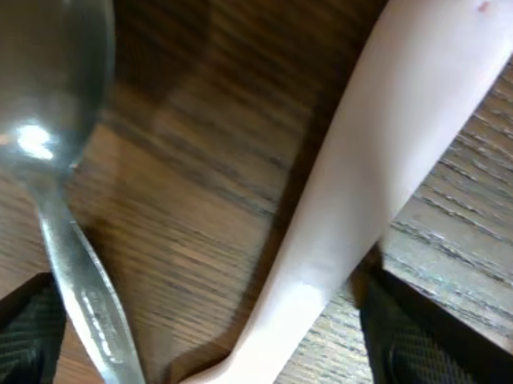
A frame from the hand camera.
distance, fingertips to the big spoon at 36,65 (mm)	60
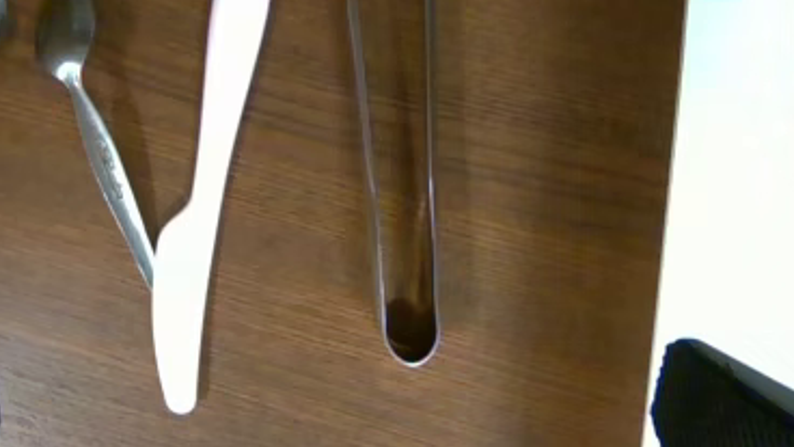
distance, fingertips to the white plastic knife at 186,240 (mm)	190
